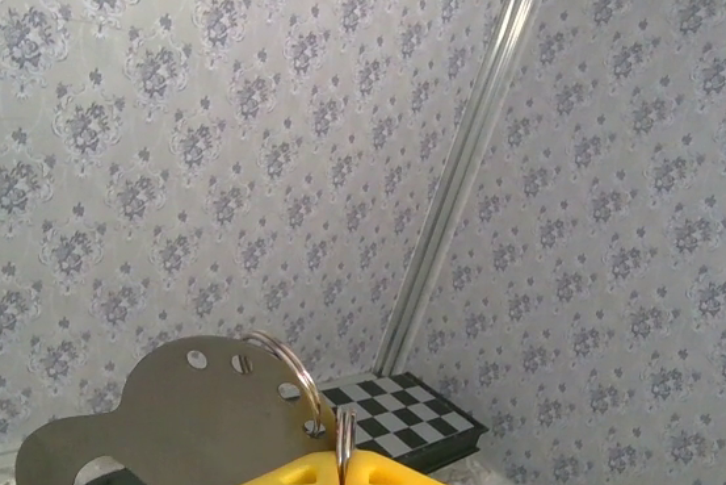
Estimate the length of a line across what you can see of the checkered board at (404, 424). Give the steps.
Actual size ~ 19.7 cm
Opposite edges: (348, 385), (454, 460)
Size in pixels = sqrt((454 - 348)**2 + (460 - 385)**2) = 130 px
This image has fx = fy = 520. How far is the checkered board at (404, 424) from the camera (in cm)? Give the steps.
Depth = focal length * actual size / size in pixels = 520 * 19.7 / 130 = 78.8 cm
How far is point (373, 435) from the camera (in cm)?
71.9
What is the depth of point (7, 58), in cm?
43.0
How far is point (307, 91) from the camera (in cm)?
64.3
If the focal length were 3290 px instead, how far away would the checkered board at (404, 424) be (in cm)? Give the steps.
Depth = focal length * actual size / size in pixels = 3290 * 19.7 / 130 = 498.6 cm
